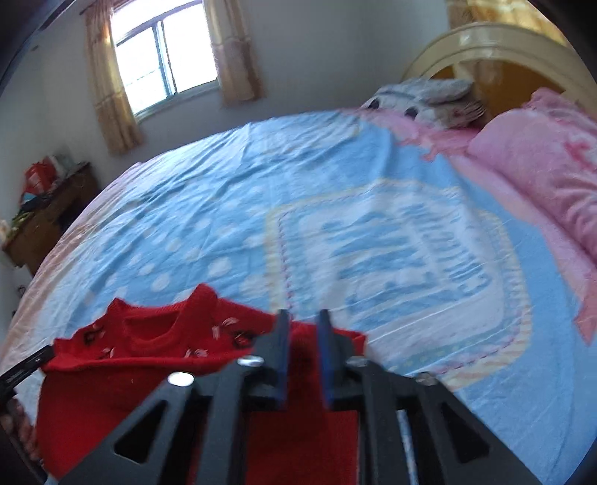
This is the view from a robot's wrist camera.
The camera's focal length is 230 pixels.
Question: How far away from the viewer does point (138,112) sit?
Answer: 1.353 m or so.

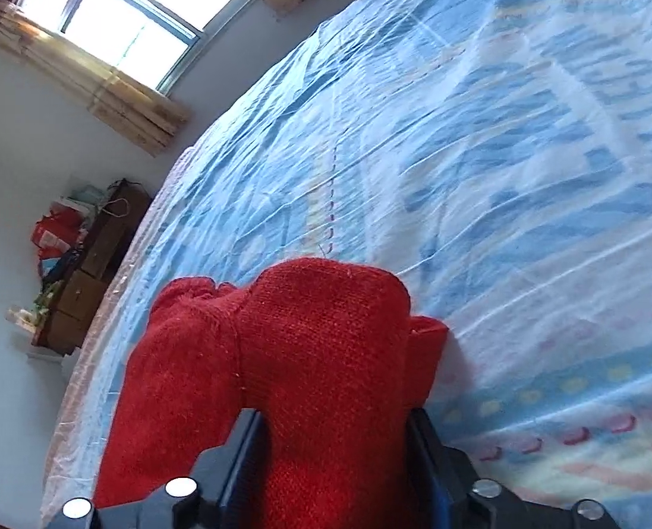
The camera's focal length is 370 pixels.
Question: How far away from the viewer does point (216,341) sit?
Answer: 0.144 m or so.

